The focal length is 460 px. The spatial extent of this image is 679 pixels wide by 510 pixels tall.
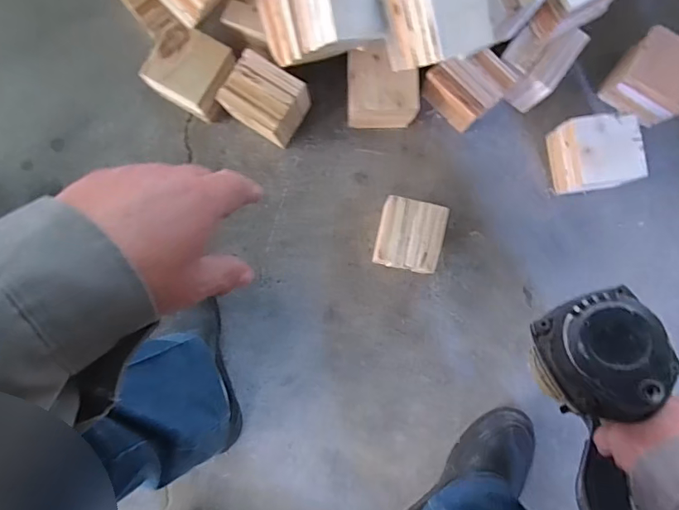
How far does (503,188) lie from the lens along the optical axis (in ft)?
2.31

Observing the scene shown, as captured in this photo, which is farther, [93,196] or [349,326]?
[349,326]

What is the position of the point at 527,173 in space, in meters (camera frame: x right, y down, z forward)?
(0.288, -0.125, 0.709)

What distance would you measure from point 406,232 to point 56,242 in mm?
451

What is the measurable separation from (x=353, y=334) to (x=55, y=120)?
60.4cm

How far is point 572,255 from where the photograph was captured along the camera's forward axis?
0.70 metres

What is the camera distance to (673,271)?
71.4cm

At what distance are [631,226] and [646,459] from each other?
1.366ft

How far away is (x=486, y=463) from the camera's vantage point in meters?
0.62

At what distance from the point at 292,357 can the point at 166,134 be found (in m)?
0.40

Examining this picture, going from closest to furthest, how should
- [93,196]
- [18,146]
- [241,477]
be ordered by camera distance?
[93,196] < [241,477] < [18,146]

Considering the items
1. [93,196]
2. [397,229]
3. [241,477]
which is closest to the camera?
[93,196]

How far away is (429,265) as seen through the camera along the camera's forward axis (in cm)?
60.9

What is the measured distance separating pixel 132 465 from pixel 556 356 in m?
0.41

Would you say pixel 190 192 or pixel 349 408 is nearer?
pixel 190 192

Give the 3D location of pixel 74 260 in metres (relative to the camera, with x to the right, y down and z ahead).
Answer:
(-0.125, 0.003, 0.218)

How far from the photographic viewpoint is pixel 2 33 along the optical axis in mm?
862

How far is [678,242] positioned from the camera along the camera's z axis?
27.93 inches

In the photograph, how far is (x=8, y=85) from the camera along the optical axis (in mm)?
843

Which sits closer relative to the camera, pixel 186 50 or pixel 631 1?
pixel 186 50

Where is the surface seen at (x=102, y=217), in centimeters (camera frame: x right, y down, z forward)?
(-12.0, -1.9, 23.4)

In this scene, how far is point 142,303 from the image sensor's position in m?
0.25

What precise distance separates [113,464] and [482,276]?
532 mm
